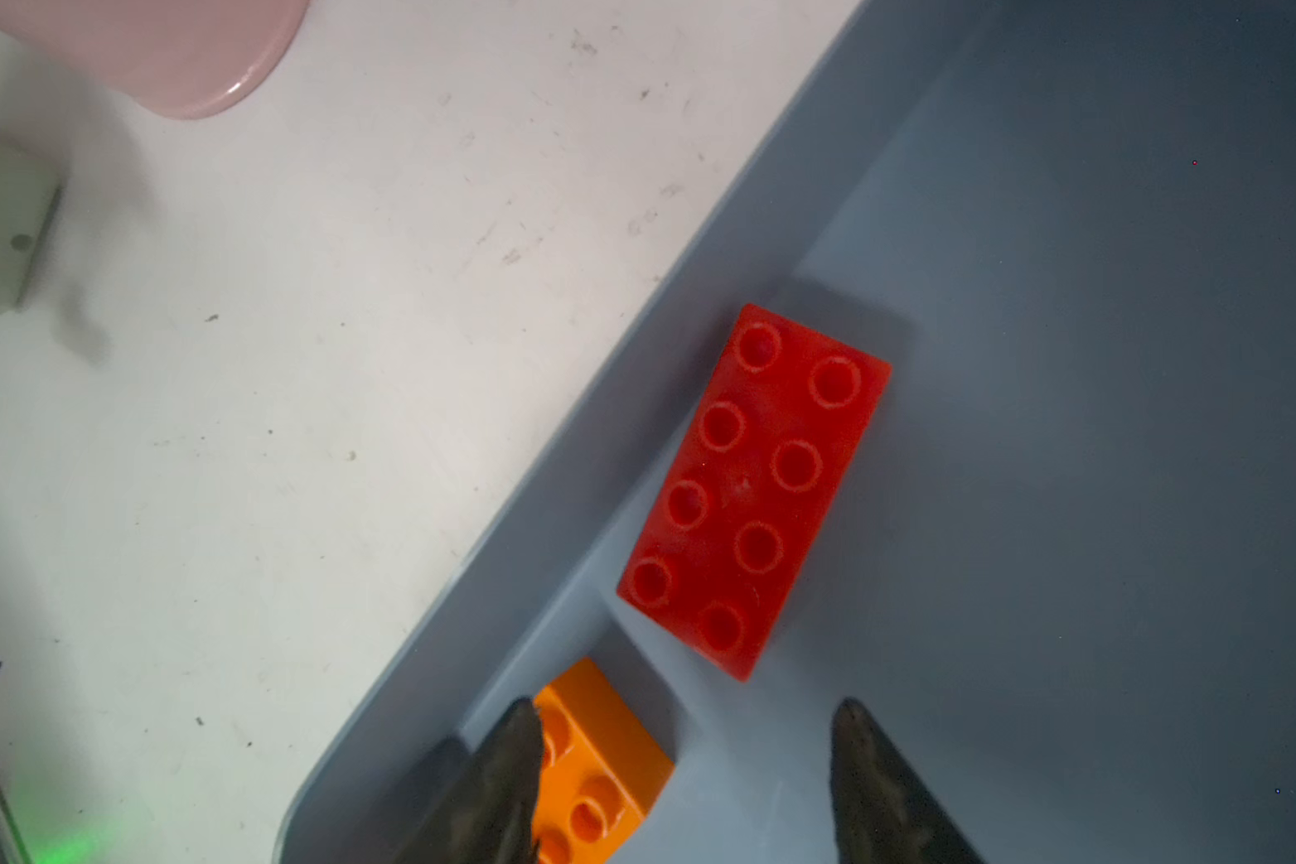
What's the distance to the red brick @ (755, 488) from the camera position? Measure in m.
It's 0.112 m away.
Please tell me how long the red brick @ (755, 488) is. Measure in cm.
Roughly 6.4 cm.
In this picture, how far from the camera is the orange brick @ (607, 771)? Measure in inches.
4.5 in, roughly.
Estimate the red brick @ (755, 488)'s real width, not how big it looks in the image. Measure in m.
Around 0.031 m, I'd say.
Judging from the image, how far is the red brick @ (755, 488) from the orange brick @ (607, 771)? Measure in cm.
That's roughly 6.2 cm.
